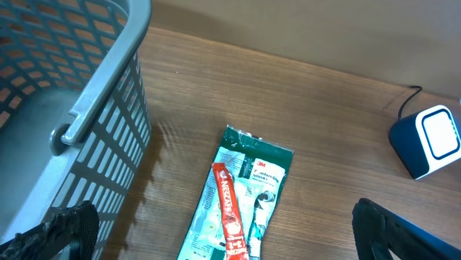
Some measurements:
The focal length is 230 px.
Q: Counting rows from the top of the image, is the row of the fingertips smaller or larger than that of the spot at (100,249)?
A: Smaller
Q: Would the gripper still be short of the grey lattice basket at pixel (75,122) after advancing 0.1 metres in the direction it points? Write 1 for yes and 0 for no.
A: 0
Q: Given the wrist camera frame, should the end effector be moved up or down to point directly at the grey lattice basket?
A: Up
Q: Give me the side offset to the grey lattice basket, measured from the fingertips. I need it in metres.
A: Left: 0.100 metres
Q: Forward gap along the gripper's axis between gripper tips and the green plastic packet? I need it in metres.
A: 0.295 metres
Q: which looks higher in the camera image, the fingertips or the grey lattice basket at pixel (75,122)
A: The grey lattice basket at pixel (75,122)
